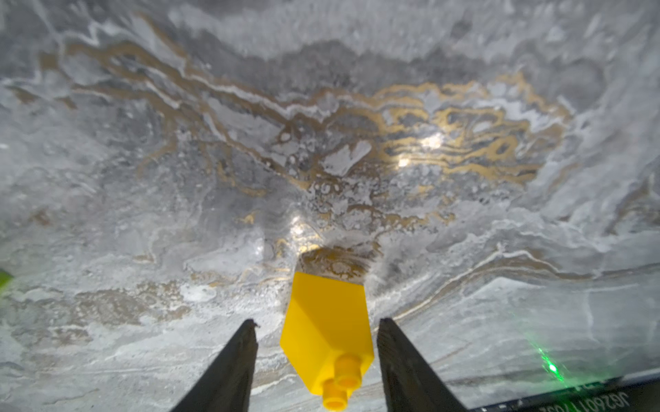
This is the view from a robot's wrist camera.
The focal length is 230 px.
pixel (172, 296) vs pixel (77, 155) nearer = pixel (77, 155)
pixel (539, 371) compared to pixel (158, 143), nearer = pixel (158, 143)
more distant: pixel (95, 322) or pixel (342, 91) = pixel (95, 322)
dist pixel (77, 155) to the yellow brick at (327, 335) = 10.3 cm
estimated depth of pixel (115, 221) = 9.1 cm
